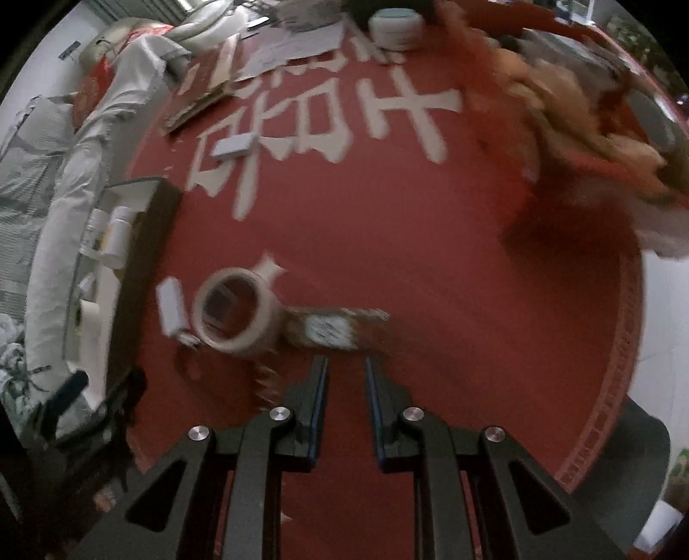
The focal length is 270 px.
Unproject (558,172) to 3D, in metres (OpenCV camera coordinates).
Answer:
(0.091, -0.052, 0.078)

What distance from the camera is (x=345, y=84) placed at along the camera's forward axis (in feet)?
0.637

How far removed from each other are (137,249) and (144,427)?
0.181 m

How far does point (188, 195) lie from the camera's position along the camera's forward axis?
8.39 inches

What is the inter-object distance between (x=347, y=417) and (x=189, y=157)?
0.297 metres

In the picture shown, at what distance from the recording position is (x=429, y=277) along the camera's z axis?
0.480ft

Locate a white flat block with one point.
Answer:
[170, 306]

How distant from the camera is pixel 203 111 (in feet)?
0.817

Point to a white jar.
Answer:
(396, 26)

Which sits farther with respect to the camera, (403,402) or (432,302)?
(432,302)

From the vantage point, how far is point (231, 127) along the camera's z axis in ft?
0.722

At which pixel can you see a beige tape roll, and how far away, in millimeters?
(234, 308), 170 millimeters

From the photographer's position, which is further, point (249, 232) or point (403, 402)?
point (249, 232)

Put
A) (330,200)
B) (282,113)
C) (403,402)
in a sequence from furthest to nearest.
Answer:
(282,113) > (330,200) > (403,402)

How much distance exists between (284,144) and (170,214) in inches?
5.35

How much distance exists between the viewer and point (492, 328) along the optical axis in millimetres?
132

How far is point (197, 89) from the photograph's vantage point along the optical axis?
0.236m

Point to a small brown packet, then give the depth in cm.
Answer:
(331, 329), 14.4 cm

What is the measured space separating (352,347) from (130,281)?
23.9 centimetres

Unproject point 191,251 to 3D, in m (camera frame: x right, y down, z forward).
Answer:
(-0.133, -0.037, 0.196)

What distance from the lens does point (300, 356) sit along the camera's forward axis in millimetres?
156
